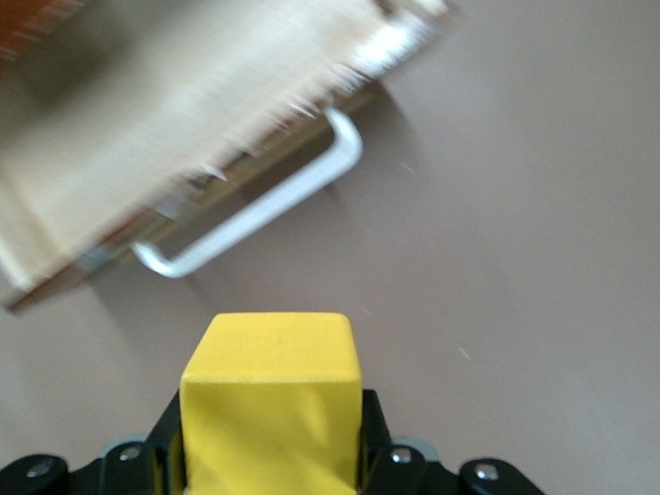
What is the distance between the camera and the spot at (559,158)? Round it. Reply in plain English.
44 cm or so.

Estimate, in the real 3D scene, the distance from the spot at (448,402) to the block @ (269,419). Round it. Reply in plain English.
Just about 38 cm.

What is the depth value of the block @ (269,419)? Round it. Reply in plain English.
13 cm.

